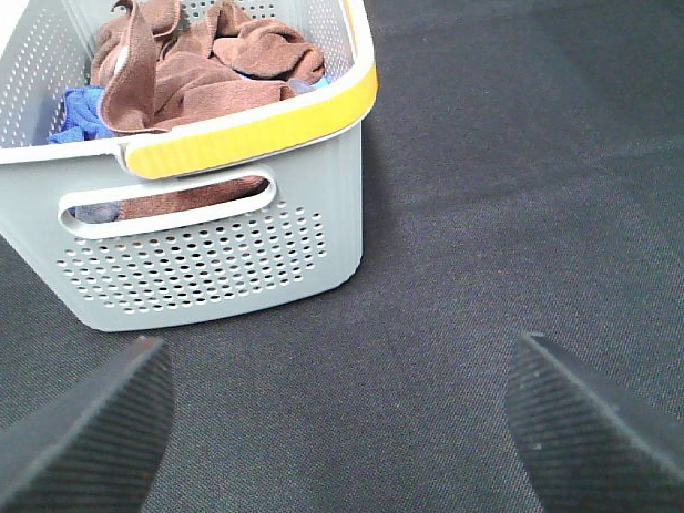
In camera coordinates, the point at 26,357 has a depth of 42.3 cm.
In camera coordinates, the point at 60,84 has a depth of 49.7 cm.
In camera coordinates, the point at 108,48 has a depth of 54.2 cm.
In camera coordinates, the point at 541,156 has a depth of 51.5 cm.
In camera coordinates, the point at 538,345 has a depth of 11.1 cm.
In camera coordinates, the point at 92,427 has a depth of 8.5 cm.
